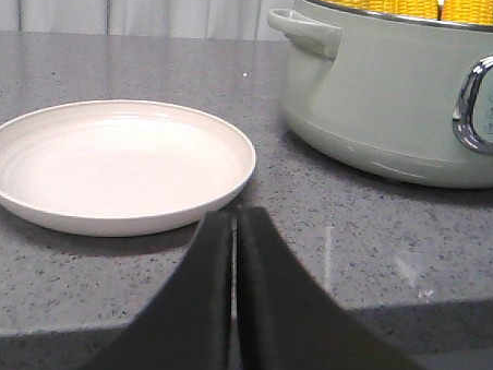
Question: Tell me whether the white plate at pixel <113, 167> is left or right of the end effector.
Answer: Going by the photo, left.

Question: Estimate how far from the lens the white plate at pixel <113, 167> is.
Answer: It's about 41.0 cm away.

